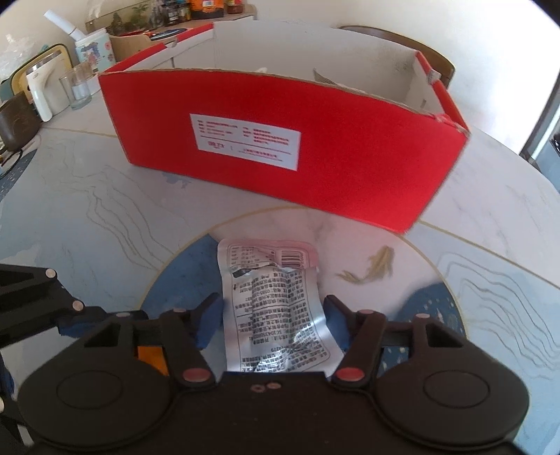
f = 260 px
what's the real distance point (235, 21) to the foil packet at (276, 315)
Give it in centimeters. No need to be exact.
approx. 36 cm
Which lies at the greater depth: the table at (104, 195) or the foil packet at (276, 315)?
the table
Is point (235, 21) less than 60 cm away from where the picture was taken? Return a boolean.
true
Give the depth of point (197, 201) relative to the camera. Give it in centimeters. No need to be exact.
approx. 22 cm
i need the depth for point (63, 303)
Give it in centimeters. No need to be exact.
approx. 11 cm
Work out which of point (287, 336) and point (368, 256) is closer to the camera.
point (287, 336)
